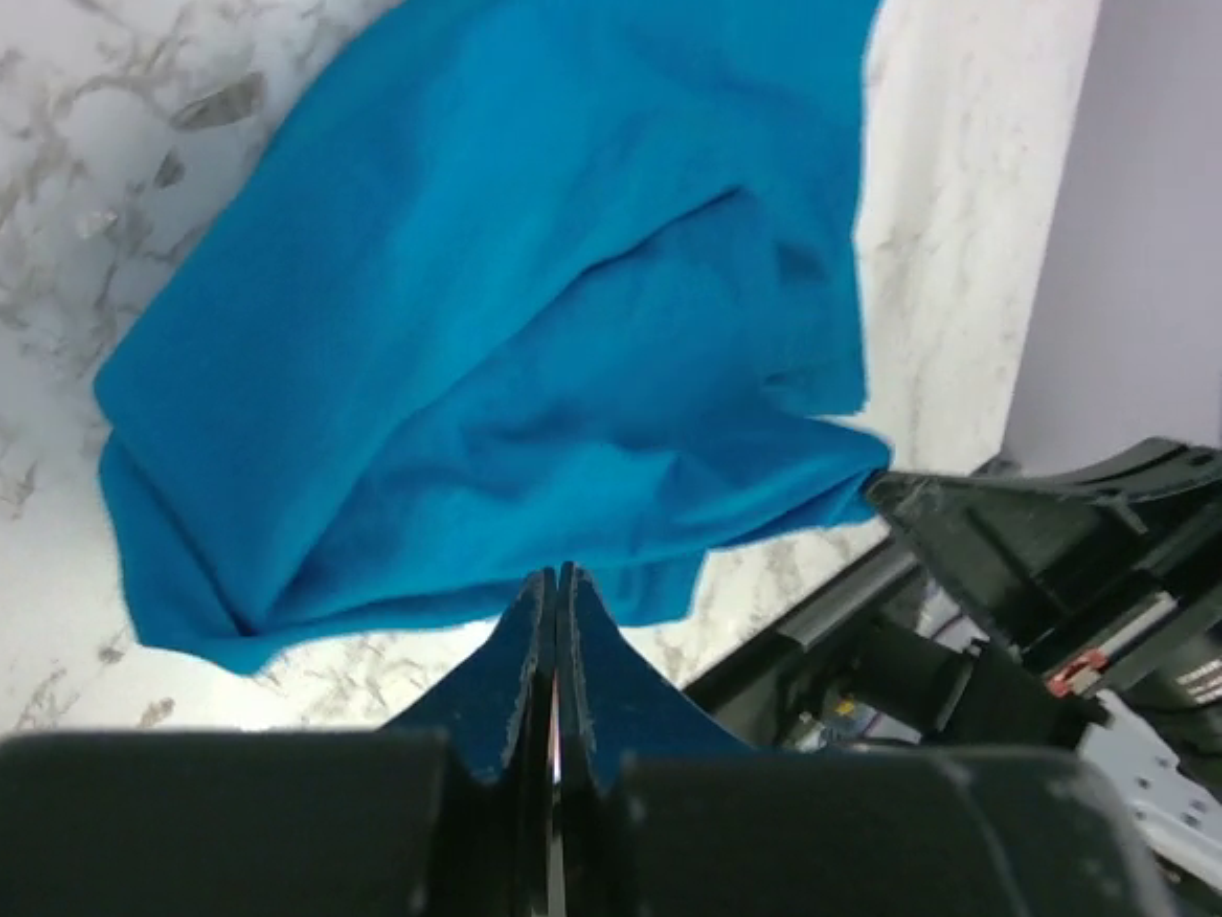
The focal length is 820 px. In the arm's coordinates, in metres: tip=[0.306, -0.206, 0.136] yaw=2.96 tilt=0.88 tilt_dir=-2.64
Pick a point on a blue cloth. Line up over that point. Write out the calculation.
Blue cloth: at (517, 315)
Where the gripper would land: (375, 492)
Gap right in the image ≈ 0.059 m
Gap up in the image ≈ 0.031 m
Image right, in the arm's axes = (cos(yaw), sin(yaw)) = (cos(2.96), sin(2.96)) = (-0.984, 0.181)
Image up, in the arm's axes = (-sin(yaw), cos(yaw)) = (-0.181, -0.984)
Move = gap right × image right + gap up × image up = 0.059 × (-0.984, 0.181) + 0.031 × (-0.181, -0.984) = (-0.064, -0.020) m
Goal = tip + move = (0.306, -0.206) + (-0.064, -0.020) = (0.242, -0.226) m
Distance to move = √((-0.064)² + (-0.020)²) = 0.067 m
Lined up to begin with (within 0.02 m)? 0.067 ≥ 0.02, so no
